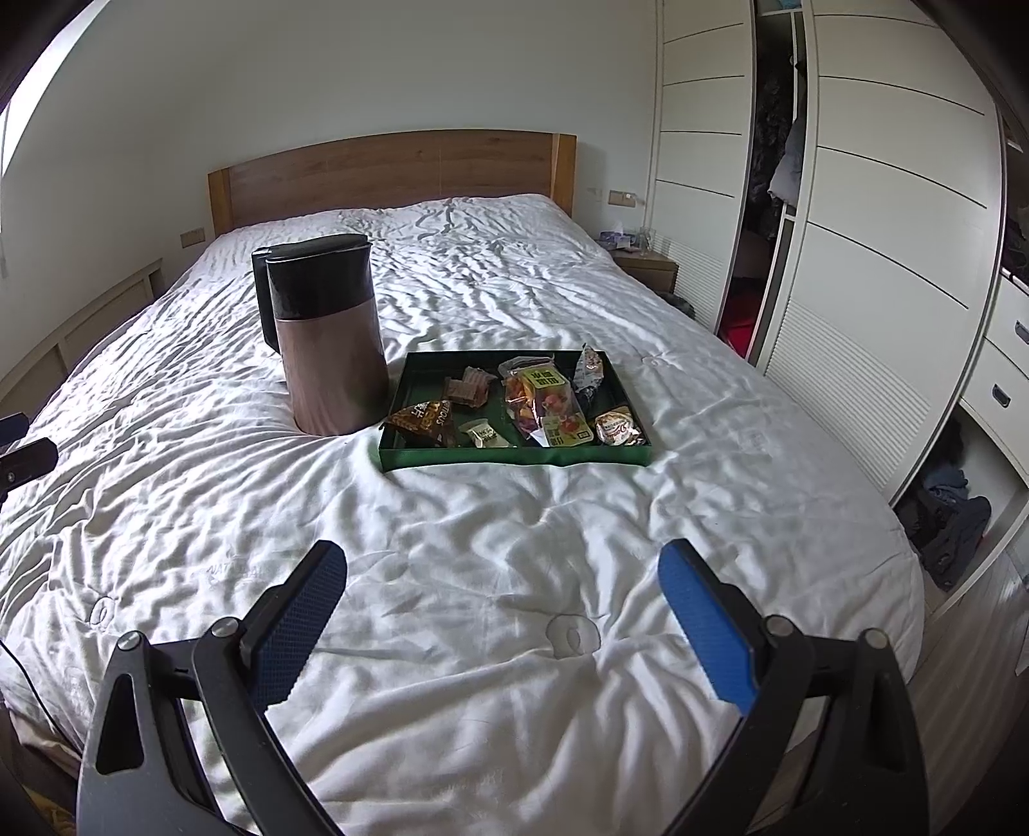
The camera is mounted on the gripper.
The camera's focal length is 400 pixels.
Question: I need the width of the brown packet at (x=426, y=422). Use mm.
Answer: 48 mm.

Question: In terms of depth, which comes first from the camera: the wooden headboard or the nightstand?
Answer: The wooden headboard.

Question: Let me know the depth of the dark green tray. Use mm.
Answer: 577 mm.

